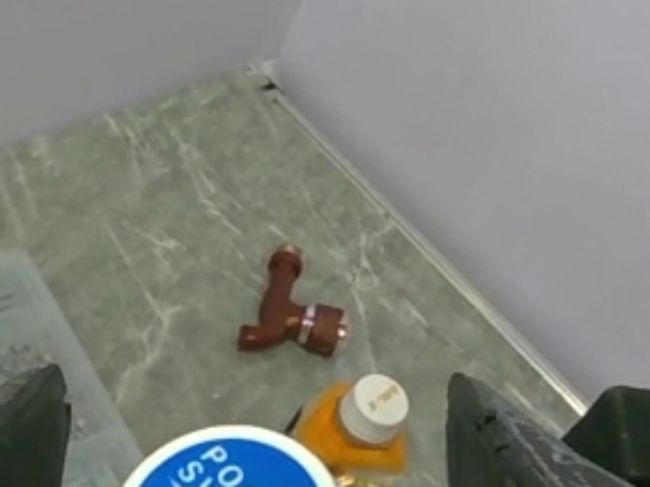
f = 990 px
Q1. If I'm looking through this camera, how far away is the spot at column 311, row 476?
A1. 122 mm.

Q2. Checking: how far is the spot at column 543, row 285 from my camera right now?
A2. 889 mm.

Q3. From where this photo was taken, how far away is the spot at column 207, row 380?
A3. 722 mm.

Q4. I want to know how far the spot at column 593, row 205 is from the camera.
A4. 829 mm.

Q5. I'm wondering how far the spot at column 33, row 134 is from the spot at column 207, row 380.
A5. 260 mm.

